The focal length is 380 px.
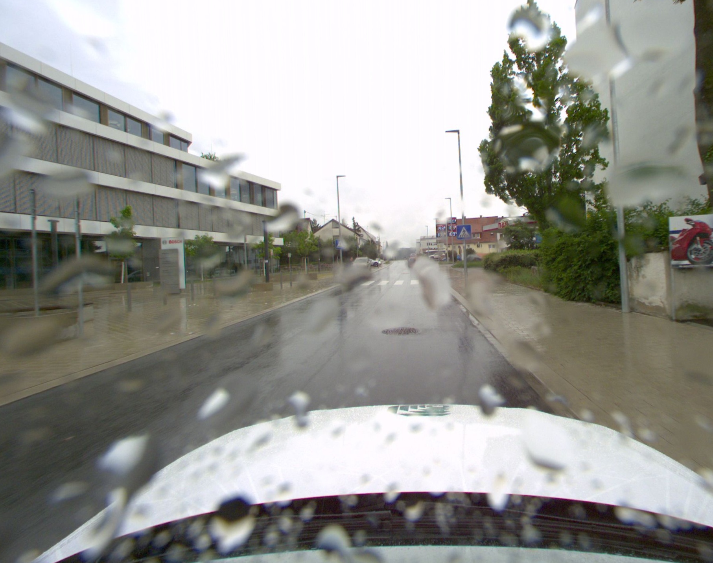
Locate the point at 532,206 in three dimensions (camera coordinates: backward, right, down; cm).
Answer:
(-1957, 976, -408)

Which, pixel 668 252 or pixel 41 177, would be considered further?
pixel 41 177

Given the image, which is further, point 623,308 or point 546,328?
point 623,308

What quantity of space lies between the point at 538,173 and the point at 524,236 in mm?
25451

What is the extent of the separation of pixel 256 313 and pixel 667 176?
68.3ft

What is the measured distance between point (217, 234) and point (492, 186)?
36.7m

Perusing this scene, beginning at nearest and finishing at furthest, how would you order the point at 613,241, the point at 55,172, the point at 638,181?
the point at 613,241 → the point at 638,181 → the point at 55,172

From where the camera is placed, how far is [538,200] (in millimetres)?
19184

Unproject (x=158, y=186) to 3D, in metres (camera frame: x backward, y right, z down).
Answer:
(-41.19, -19.26, -9.50)

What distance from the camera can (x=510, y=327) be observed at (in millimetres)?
7508

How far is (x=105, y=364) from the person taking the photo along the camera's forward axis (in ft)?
21.5

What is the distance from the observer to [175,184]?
4370 cm

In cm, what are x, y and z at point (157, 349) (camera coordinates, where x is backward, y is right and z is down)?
(-740, -339, 116)

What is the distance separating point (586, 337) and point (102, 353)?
325 inches

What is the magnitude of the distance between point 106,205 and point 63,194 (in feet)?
10.8

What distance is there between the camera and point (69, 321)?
8.76m

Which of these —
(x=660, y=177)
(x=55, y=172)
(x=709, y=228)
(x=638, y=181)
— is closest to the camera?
(x=709, y=228)

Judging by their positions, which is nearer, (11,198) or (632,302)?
(632,302)

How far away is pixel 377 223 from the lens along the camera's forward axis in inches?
1168

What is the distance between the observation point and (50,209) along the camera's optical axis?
109 ft

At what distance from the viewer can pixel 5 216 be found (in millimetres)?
30216

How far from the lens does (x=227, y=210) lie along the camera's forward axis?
5054 centimetres

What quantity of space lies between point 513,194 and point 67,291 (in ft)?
95.0
